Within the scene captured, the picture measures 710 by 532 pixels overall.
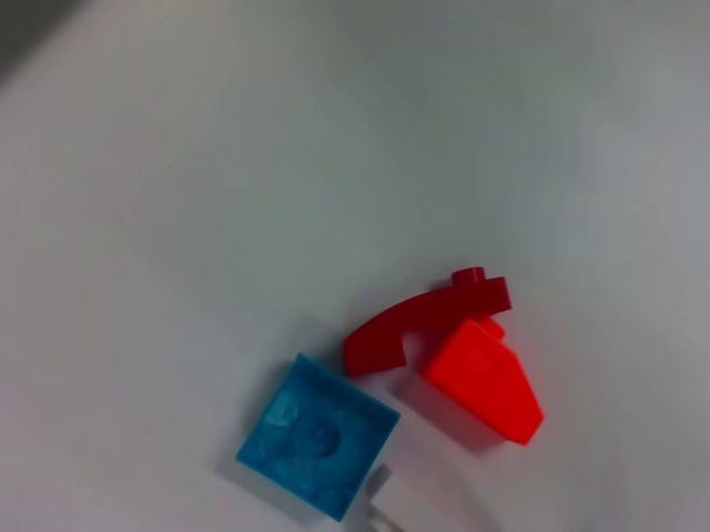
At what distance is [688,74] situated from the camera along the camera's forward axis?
206 mm

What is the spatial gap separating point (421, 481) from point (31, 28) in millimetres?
164

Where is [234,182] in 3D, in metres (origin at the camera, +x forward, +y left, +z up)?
(0.192, 0.032, 0.025)

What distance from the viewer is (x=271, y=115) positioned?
0.641 feet

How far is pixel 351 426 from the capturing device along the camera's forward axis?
0.179m

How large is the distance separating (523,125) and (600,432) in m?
0.090

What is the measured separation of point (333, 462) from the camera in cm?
17.8

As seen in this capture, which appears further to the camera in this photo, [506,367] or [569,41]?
[569,41]

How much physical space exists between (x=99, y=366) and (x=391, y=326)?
0.079 meters

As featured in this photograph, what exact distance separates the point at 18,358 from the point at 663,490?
17.8 centimetres

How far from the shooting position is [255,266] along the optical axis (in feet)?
0.619

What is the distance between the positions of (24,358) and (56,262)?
27mm

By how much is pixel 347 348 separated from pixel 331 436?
0.024 meters

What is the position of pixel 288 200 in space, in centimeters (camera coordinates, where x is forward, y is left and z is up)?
(19.2, 1.7, 2.0)

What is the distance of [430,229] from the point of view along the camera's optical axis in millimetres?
194

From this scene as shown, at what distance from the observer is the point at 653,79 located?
0.674ft

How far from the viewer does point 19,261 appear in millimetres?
185

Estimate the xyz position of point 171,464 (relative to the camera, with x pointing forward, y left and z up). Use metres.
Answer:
(0.180, 0.047, -0.052)

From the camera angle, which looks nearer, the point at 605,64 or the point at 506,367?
the point at 506,367

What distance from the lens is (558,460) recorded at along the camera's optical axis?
187 millimetres
